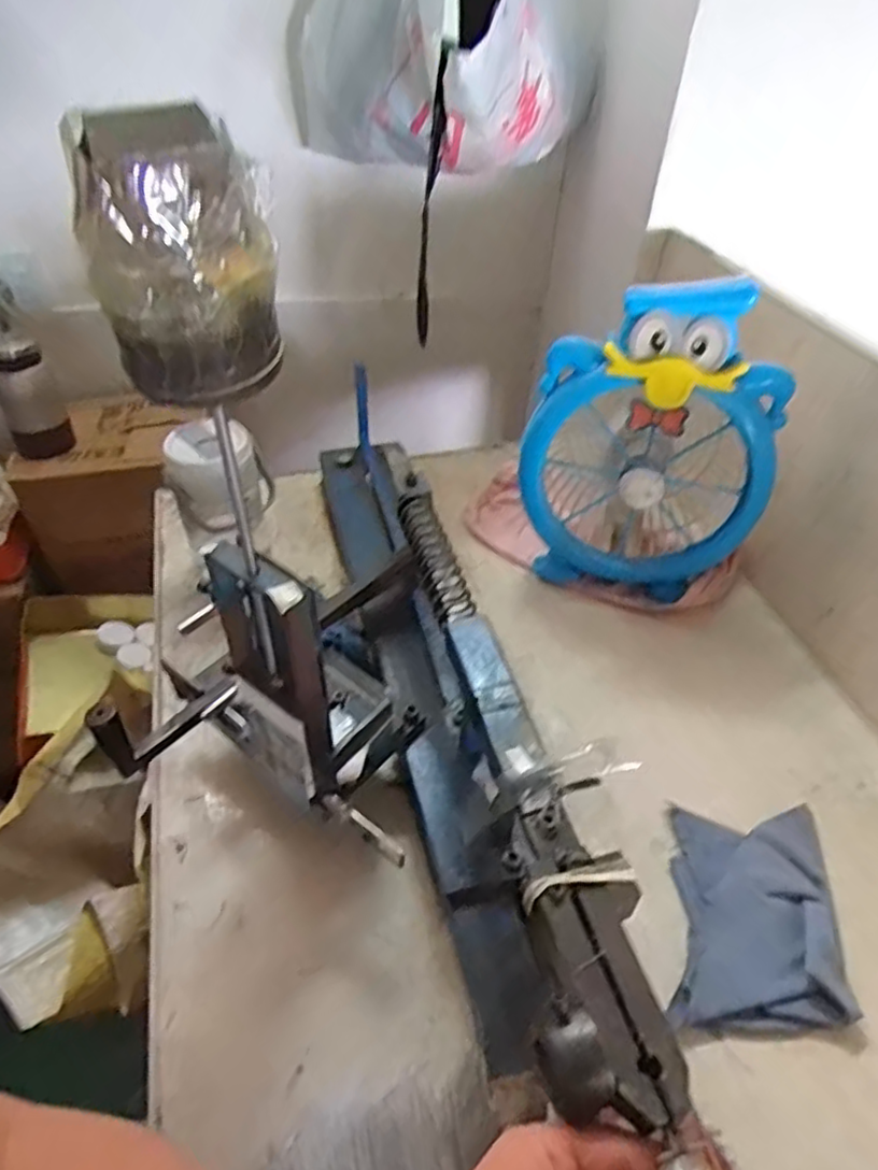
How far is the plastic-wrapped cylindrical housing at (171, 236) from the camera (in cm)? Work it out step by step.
Edge pixels: (124, 107), (212, 409)
Real size ≈ 10.9 cm
Size in the image = √((212 − 124)² + (409 − 107)²) = 315 px
Focal length ≈ 710 px
Depth = focal length × real size / size in the image = 710 × 10.9 / 315 = 24.6 cm
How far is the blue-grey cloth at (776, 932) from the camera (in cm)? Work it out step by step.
Edge pixels: (791, 808), (791, 1033)
Real size ≈ 15.8 cm
Size in the image = 1033 − 808 = 225 px
Depth = focal length × real size / size in the image = 710 × 15.8 / 225 = 49.9 cm
